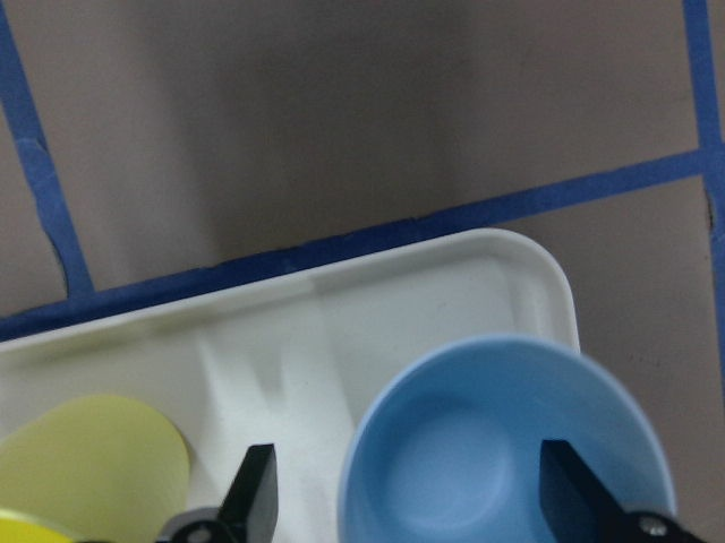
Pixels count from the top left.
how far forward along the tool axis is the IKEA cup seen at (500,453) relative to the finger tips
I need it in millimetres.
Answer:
32
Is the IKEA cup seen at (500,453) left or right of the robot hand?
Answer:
right
